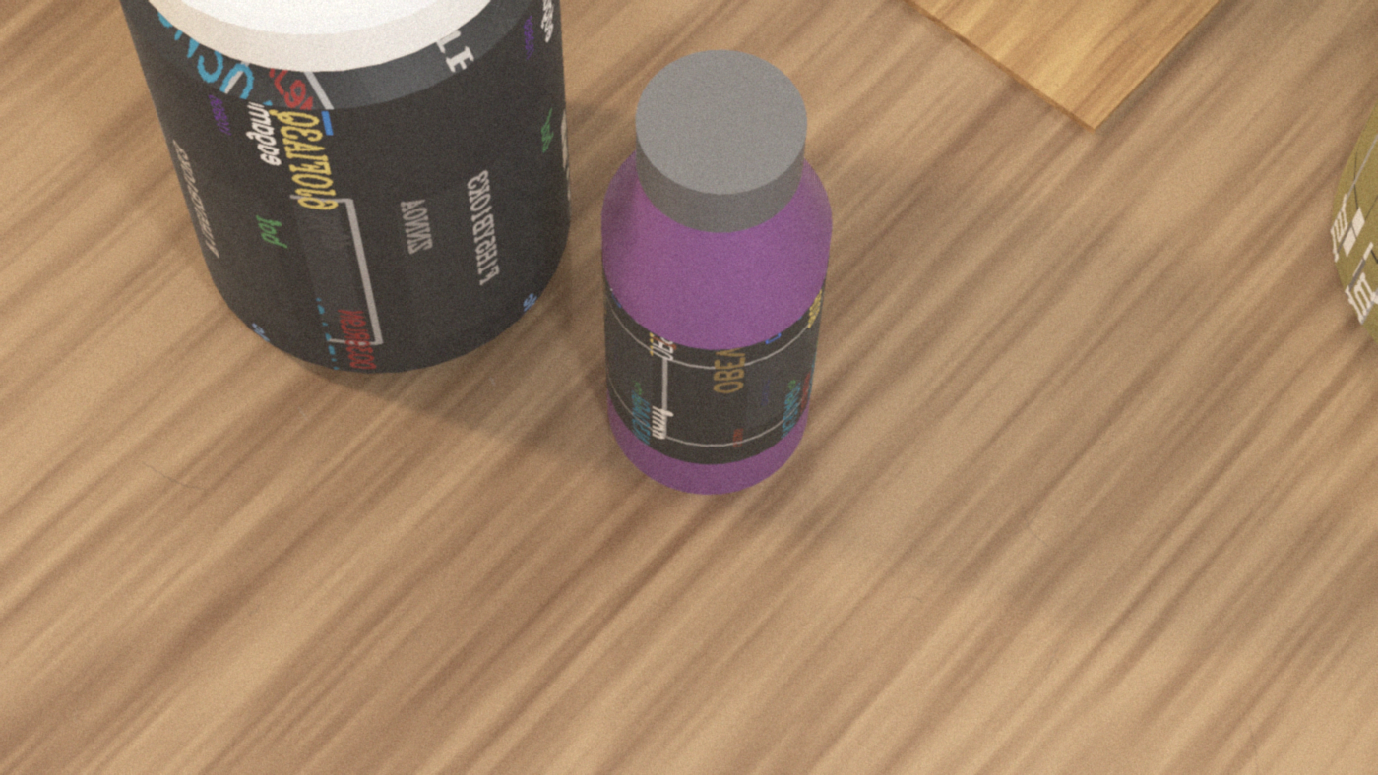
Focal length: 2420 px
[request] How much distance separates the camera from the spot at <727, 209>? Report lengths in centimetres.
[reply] It's about 41.9 centimetres away.
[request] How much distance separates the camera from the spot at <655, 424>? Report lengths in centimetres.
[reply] It's about 48.6 centimetres away.
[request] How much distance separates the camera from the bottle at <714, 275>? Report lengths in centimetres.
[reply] It's about 43.4 centimetres away.
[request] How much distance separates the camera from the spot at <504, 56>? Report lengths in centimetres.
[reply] It's about 43.7 centimetres away.
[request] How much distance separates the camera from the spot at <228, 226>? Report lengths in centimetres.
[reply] It's about 47.6 centimetres away.
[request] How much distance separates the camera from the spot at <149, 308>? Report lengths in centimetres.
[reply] It's about 52.8 centimetres away.
